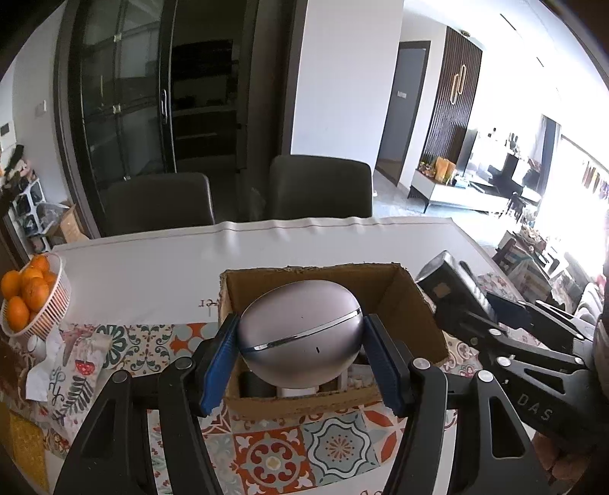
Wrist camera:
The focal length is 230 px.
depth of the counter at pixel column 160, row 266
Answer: 45.7 cm
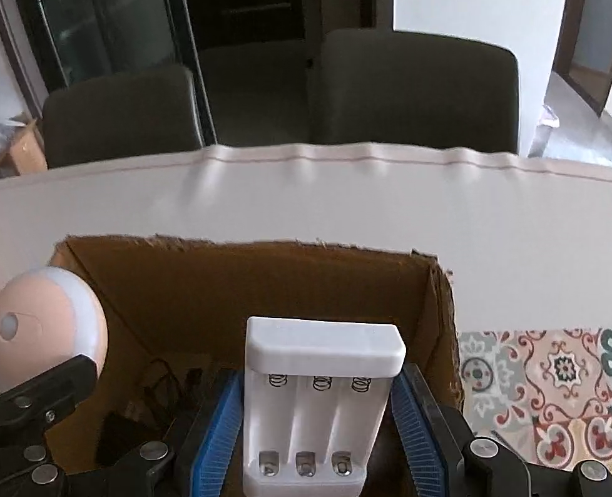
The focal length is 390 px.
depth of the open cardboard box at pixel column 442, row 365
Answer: 16.0 cm
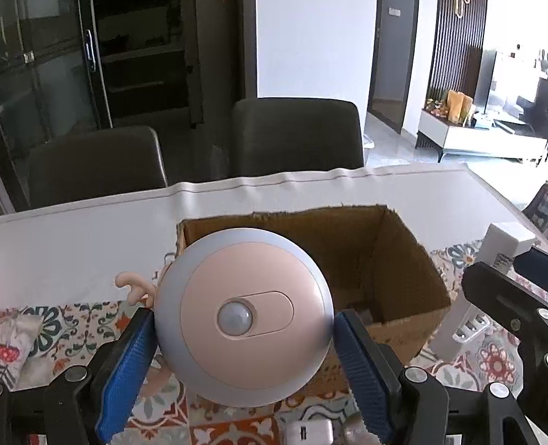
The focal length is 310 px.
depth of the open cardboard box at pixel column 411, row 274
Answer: 30.4 cm
